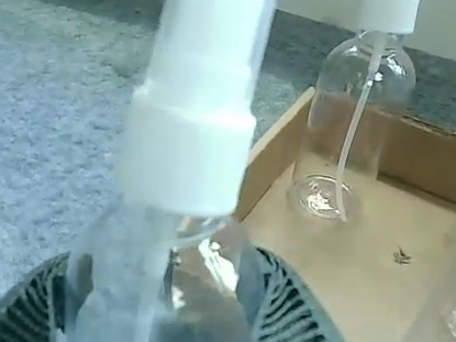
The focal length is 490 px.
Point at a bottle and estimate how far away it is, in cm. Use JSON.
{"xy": [365, 86], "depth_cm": 22.2}
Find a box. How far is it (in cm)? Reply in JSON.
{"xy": [371, 286], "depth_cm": 23.8}
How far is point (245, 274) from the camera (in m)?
0.102
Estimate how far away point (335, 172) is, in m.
0.254
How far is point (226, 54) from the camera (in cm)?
8.1
